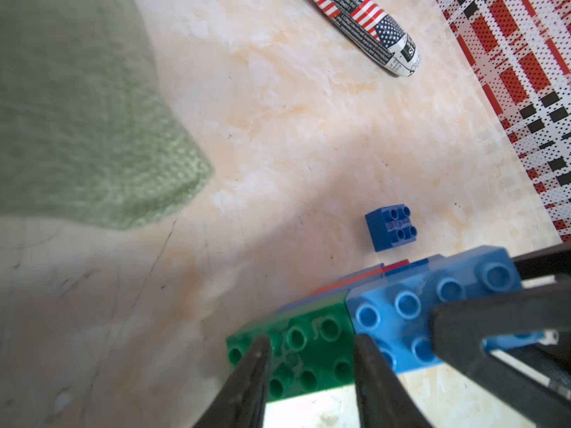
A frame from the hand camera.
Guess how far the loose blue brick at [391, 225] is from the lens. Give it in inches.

~7.6 in

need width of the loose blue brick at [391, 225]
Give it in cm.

~3.6 cm

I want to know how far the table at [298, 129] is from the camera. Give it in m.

~0.199 m

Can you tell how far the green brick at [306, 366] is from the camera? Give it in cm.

~10.6 cm

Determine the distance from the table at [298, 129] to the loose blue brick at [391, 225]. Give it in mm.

~106 mm

